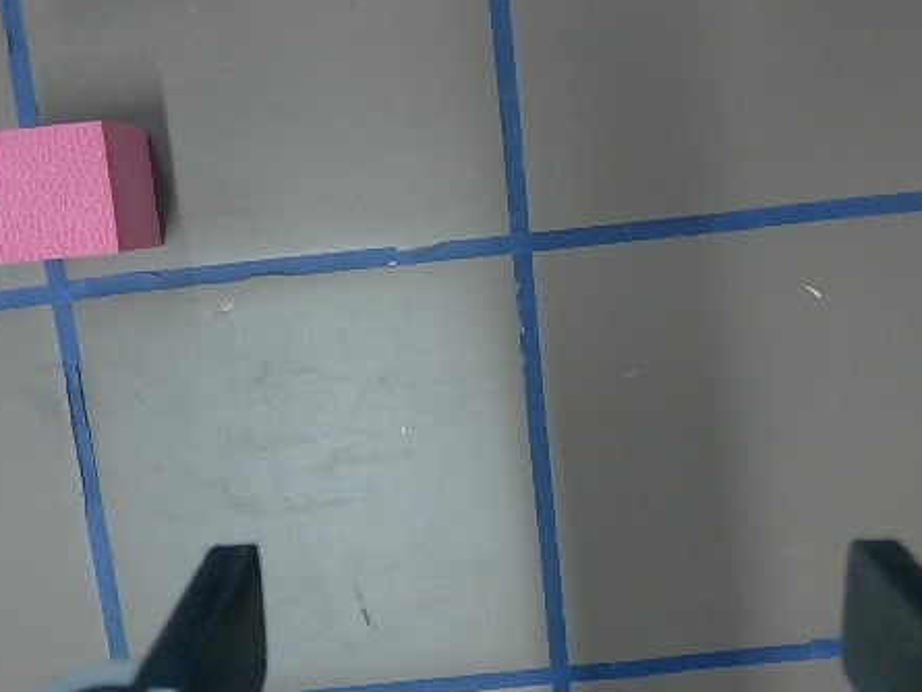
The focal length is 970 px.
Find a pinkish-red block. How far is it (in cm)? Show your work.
Pixel: (65, 189)
Opposite edges: (59, 125), (74, 257)
Size in pixels = √((74 − 59)² + (257 − 125)²) = 133 px
True size ≈ 5.8 cm
Distance from the camera = focal length × true size / size in pixels = 970 × 5.8 / 133 = 42.3 cm
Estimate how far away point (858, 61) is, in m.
0.479
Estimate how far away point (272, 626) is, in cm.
53.0
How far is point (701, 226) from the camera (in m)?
0.493
